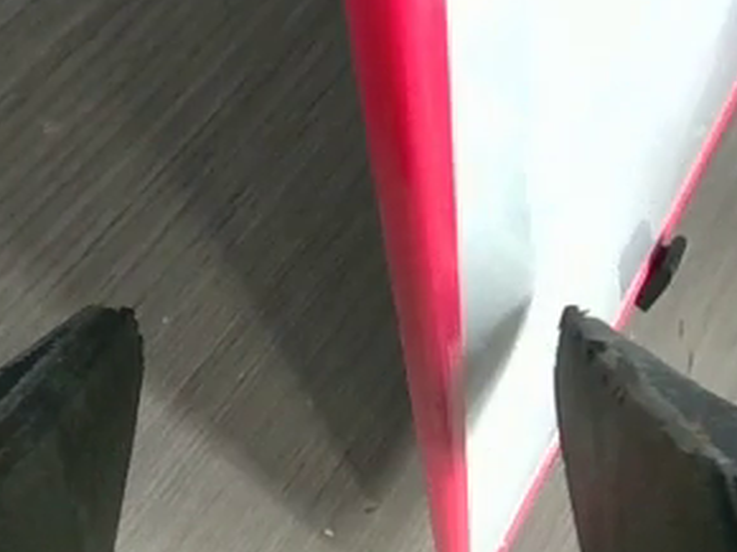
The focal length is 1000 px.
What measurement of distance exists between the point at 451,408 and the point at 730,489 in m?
0.060

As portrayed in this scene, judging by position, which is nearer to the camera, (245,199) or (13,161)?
(13,161)

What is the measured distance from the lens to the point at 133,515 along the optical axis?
0.749 ft

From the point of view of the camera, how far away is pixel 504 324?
0.150m

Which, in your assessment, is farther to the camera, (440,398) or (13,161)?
(13,161)

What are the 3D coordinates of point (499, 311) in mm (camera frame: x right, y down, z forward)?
(19, 5, 142)

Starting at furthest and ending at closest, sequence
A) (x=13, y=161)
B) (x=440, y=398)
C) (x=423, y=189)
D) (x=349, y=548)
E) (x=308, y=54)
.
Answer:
1. (x=349, y=548)
2. (x=308, y=54)
3. (x=13, y=161)
4. (x=440, y=398)
5. (x=423, y=189)

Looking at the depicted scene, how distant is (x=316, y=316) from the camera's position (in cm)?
26.0

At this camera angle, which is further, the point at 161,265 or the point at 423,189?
the point at 161,265

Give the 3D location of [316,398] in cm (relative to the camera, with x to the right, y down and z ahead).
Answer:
(-1.4, 3.1, 26.2)

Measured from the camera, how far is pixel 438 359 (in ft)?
0.413

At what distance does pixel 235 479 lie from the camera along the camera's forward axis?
0.809 ft

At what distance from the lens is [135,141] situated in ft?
0.722

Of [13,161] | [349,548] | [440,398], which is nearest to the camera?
[440,398]

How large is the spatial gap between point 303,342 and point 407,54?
0.184m

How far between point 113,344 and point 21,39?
0.097 meters

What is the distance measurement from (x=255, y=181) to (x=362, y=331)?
0.054 metres

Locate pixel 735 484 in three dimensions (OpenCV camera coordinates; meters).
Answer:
(0.031, 0.017, 0.084)

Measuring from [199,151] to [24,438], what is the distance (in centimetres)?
14.2

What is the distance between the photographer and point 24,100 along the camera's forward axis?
202 millimetres

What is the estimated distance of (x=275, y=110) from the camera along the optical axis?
9.63 inches

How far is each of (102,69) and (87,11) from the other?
0.042 feet

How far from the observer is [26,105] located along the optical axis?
20.2cm
